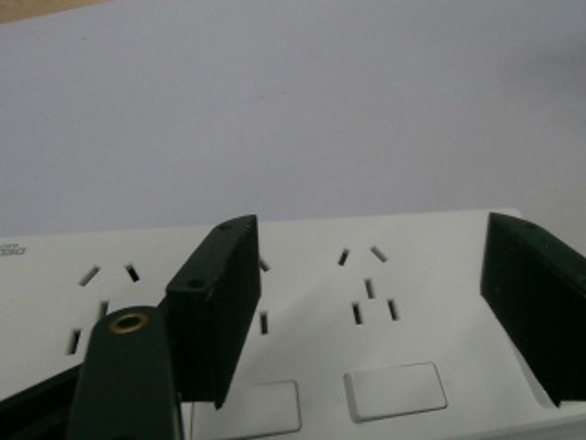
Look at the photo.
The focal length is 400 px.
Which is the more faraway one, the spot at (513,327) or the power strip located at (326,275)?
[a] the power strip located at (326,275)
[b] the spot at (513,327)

a

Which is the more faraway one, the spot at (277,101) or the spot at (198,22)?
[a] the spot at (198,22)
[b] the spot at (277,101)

a

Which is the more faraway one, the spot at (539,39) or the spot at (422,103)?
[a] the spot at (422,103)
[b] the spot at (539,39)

b

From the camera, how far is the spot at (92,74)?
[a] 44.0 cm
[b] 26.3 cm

b

